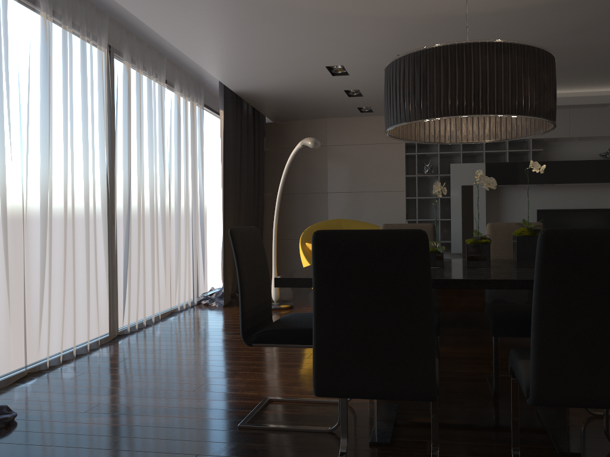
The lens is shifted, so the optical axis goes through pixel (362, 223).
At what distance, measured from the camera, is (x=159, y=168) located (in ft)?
17.2

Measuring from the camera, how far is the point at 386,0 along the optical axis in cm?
360

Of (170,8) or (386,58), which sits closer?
(170,8)

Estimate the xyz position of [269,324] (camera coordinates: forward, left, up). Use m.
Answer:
(2.82, 0.50, -0.55)

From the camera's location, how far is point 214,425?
255 cm

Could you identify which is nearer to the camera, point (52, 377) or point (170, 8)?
point (52, 377)

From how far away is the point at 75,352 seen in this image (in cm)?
389

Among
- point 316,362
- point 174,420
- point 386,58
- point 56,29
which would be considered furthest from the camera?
point 386,58

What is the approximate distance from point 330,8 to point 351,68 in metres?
1.50

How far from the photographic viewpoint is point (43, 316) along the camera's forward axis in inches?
138

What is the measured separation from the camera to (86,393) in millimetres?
3047

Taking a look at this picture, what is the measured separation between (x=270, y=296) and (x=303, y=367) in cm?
90

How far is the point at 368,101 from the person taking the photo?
6.68 meters

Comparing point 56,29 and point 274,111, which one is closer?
point 56,29

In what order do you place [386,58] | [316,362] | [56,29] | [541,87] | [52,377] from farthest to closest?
[386,58], [56,29], [52,377], [541,87], [316,362]

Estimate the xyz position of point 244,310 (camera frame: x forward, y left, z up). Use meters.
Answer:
(2.51, 0.57, -0.42)

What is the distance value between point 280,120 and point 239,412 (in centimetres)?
579

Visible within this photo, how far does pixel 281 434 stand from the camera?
2.43 meters

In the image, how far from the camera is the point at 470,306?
249cm

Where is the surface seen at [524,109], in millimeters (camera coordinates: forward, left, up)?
(2160, -668, 471)

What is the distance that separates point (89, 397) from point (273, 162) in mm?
5416

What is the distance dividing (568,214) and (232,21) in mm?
5463

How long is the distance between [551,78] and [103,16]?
3649 millimetres
